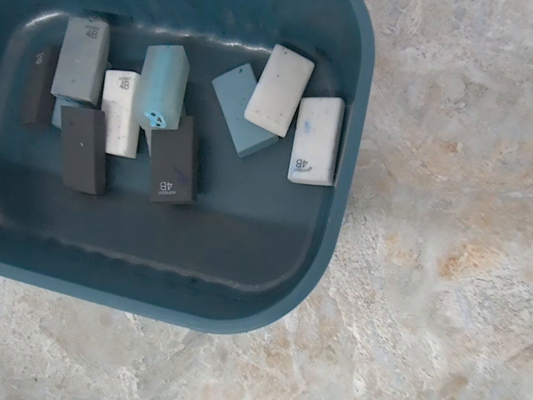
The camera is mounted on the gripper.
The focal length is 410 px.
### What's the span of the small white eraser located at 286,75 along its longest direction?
0.045 m

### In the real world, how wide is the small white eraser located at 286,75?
0.024 m

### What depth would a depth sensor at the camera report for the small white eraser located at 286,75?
0.227 m

